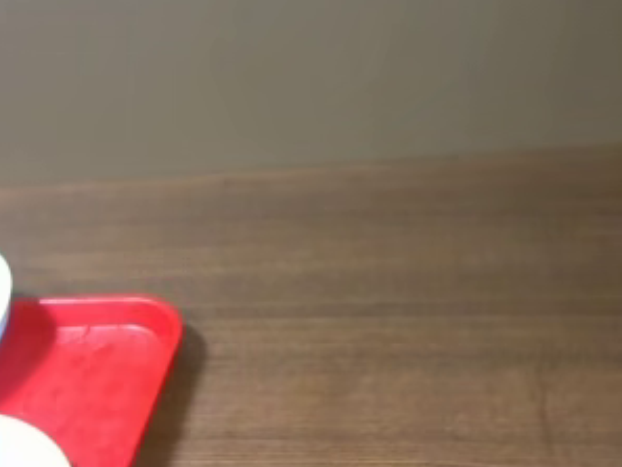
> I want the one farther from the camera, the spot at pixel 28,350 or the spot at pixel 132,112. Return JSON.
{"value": "spot at pixel 132,112"}
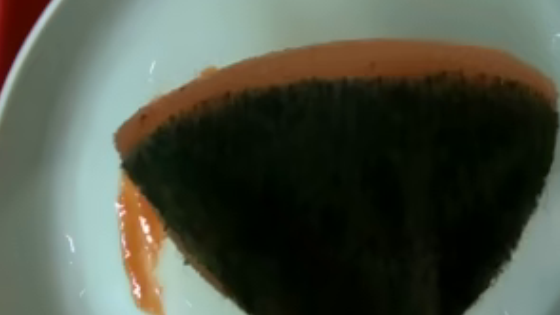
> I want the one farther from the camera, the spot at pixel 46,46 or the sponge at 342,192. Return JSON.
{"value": "spot at pixel 46,46"}
